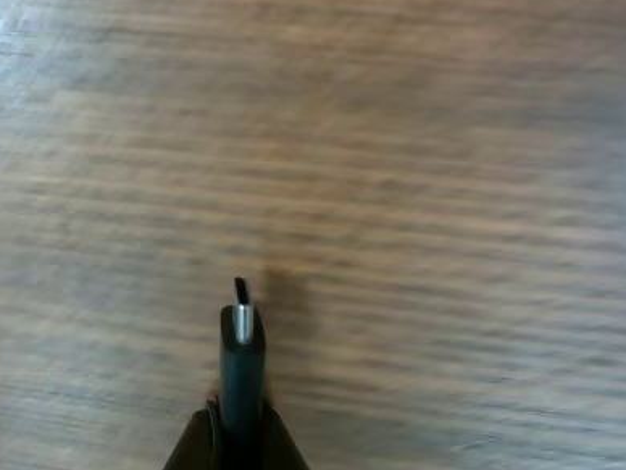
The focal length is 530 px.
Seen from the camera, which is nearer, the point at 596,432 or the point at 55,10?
the point at 55,10

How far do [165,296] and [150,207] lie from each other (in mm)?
15

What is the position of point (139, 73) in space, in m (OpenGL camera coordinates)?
(-0.025, 0.024, -0.074)

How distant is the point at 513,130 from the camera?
7.8 centimetres

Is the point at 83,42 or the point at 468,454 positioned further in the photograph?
the point at 468,454

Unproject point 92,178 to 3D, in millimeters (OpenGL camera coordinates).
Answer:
(-35, 9, -78)

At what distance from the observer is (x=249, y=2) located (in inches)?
2.81

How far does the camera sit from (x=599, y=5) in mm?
73

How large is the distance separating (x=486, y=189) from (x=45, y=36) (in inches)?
2.67

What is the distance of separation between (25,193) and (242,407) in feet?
0.163

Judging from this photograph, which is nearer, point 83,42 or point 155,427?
point 83,42

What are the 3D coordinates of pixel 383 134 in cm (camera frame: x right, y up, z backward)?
(1.0, 1.4, -7.7)

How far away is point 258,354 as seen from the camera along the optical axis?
0.083 meters

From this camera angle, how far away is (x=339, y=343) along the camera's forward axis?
3.45 inches

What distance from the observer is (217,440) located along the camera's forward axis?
0.079m

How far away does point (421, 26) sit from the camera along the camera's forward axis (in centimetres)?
7.3

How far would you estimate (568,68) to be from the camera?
0.075 m

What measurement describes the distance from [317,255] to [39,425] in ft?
0.207

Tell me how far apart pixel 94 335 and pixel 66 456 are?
0.094ft

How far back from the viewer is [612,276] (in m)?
0.085
